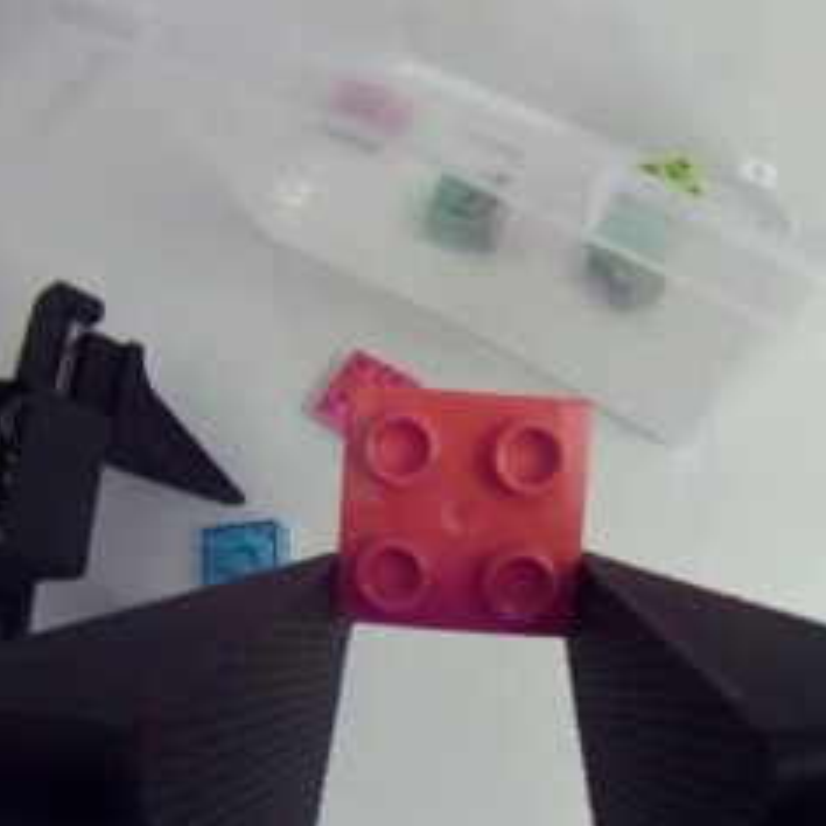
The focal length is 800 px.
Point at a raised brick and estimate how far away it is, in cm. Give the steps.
Position in the image: (470, 516)
Endpoints: (344, 503), (582, 519)
Span in pixels = √((582 − 344)² + (519 − 503)²) = 239 px
Physical span ≈ 3.0 cm
Distance from the camera = focal length × physical span ÷ span in pixels = 800 × 3.0 ÷ 239 = 10.0 cm
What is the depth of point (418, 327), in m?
0.350
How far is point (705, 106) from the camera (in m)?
0.346
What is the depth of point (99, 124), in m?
0.427
